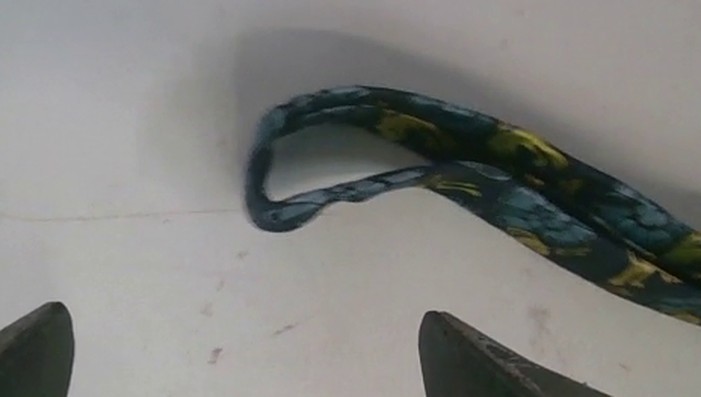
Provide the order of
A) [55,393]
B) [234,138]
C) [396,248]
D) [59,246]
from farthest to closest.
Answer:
[396,248], [234,138], [59,246], [55,393]

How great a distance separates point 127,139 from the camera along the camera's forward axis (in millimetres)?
249

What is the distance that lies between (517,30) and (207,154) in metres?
0.148

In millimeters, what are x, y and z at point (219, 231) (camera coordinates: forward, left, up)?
(263, 54, -14)

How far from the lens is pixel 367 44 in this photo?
28.2 centimetres

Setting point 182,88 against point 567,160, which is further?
point 567,160

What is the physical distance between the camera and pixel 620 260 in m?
0.298

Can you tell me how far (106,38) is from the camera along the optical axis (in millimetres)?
245

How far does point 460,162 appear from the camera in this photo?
0.271 metres

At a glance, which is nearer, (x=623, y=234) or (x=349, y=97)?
(x=349, y=97)

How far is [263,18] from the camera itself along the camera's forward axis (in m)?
0.266

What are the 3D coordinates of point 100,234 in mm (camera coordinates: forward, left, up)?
(246, 99, -14)

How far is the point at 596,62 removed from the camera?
321mm

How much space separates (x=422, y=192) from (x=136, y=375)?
145mm

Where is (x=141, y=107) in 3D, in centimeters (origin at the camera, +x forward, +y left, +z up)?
(25.0, 8.3, 3.6)

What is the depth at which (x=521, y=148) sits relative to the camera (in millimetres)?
278

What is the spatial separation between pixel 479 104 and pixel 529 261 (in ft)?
0.250

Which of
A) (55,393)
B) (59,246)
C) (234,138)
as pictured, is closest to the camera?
(55,393)

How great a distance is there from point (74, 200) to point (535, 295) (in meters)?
0.211

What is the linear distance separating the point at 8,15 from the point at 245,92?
9.5 cm

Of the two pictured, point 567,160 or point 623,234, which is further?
point 623,234

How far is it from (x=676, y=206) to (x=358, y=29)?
181 mm

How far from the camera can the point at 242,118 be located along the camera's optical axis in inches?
10.42
